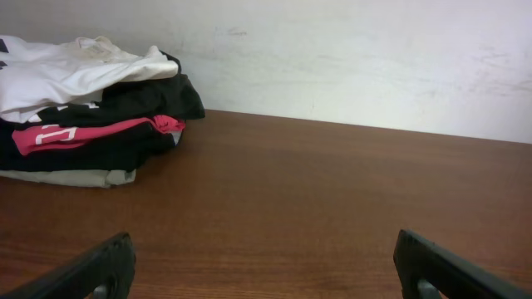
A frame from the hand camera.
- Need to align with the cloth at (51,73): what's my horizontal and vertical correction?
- 27.6 cm left, 1.0 cm up.
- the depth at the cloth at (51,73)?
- 34.1 cm.
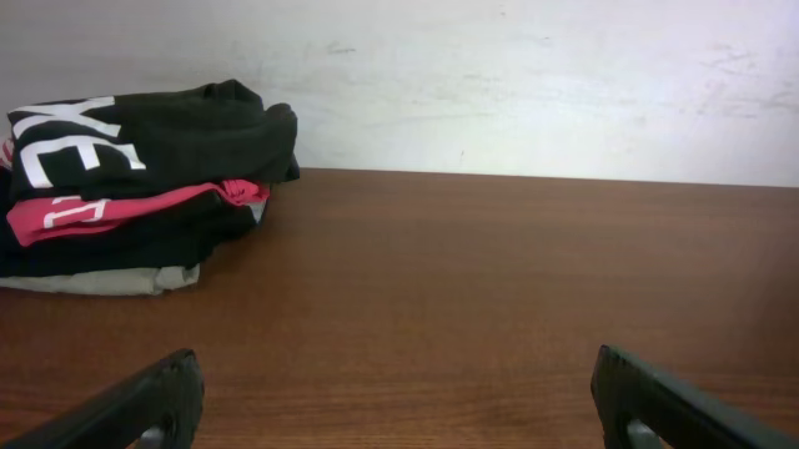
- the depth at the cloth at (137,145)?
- 36.7 cm.
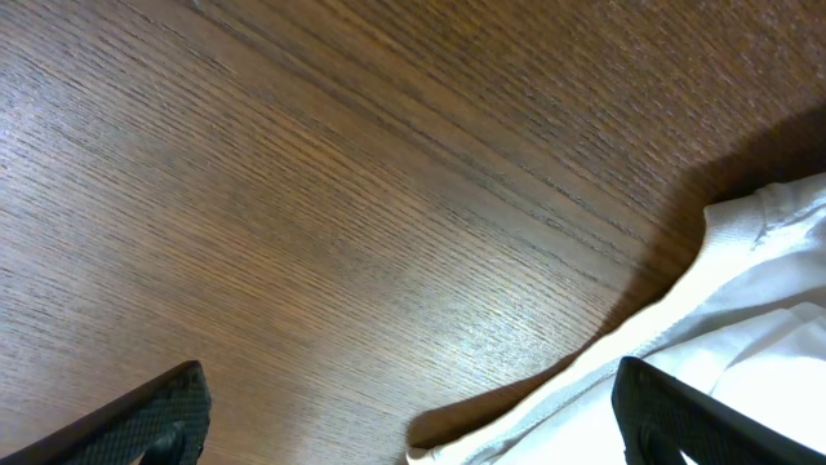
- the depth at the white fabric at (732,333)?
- 15.7 cm.
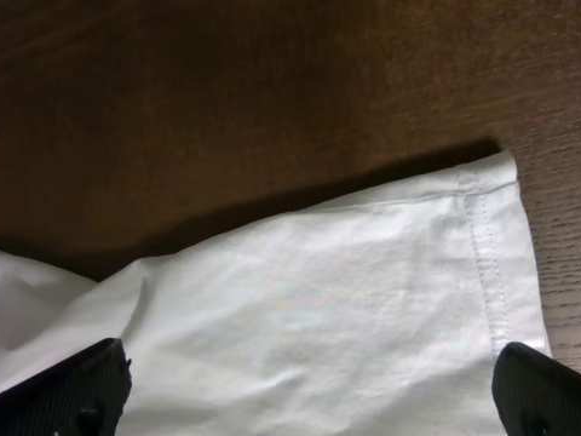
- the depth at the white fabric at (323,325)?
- 18.1 cm.
